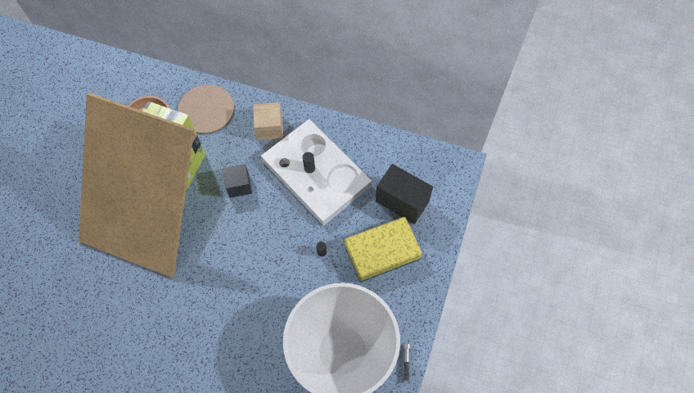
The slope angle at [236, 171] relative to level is 0°.
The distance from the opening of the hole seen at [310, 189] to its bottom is 0.006 meters.
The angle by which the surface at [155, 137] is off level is 49°.
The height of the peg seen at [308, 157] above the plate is 0.038 meters.
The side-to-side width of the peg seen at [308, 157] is 0.018 meters.
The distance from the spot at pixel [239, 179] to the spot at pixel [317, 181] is 0.120 meters.
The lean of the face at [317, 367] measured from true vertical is 45°.
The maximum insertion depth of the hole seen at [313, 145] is 0.016 meters.
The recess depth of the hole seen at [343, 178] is 0.004 meters.
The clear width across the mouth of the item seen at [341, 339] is 0.143 meters.
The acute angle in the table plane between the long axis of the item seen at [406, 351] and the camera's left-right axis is 88°.
